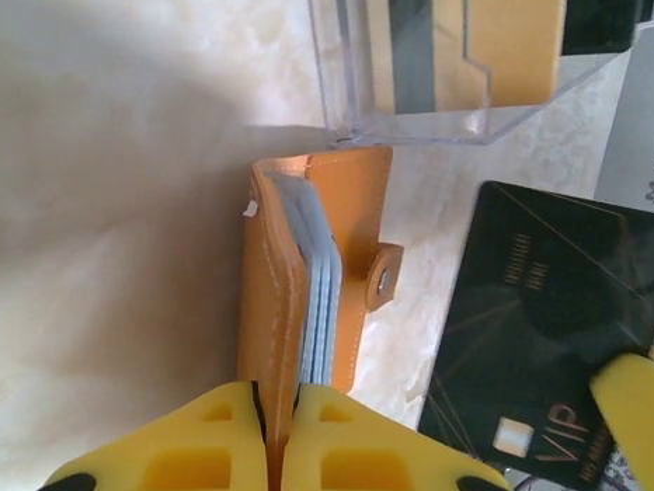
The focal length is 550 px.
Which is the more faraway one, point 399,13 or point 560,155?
I think point 560,155.
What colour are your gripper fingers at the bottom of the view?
Yellow
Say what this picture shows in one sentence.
A gripper with yellow fingers is at a small tan snap-tab holder on a pale surface, near a dark VIP card and a clear plastic container.
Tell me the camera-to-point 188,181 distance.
I'd say 13.8 centimeters.
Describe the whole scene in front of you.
My yellow gripper fingers are at the bottom of the view, around the near end of a small tan holder with a snap tab and pale sleeves inside. To the right lies a dark card marked VIP, and above is a clear plastic container with tan and dark items in it. Everything rests on a pale, mottled surface.
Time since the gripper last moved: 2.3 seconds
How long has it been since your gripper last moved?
2.3 seconds
